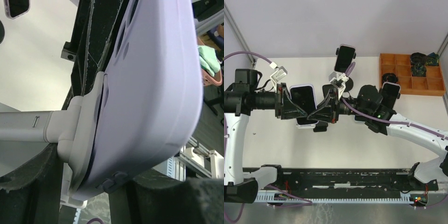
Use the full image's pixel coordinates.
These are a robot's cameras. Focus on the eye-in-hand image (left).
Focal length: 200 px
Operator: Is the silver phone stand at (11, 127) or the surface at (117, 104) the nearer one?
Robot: The surface at (117, 104)
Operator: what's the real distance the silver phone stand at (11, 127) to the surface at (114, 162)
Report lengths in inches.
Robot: 3.4 inches
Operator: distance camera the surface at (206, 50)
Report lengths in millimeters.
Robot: 945 millimeters
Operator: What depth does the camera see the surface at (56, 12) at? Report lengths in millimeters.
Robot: 678 millimeters
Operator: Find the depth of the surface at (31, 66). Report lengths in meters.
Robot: 0.541 meters
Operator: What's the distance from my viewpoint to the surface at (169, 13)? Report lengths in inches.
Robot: 2.5 inches
